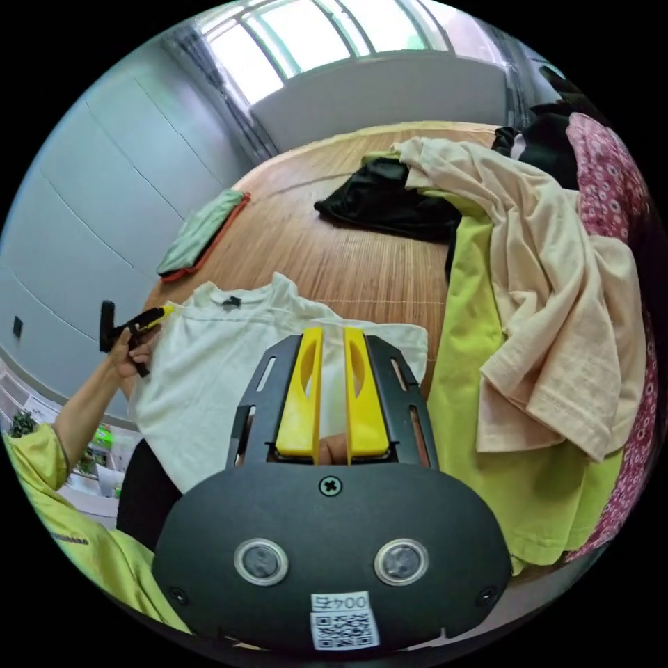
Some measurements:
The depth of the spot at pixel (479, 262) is 15 cm.
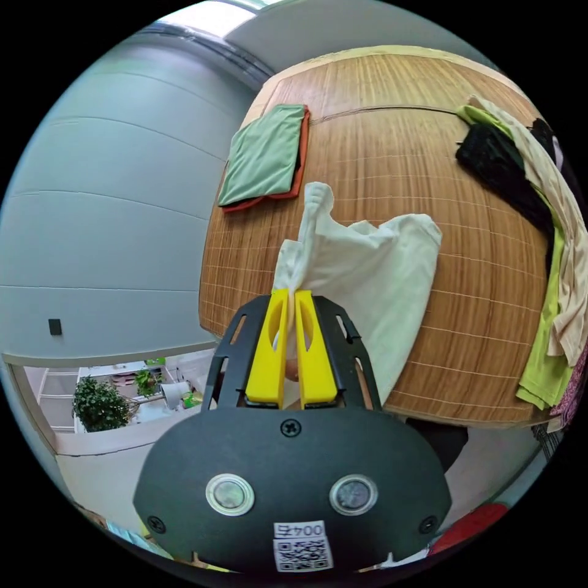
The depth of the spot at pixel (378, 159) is 25 cm.
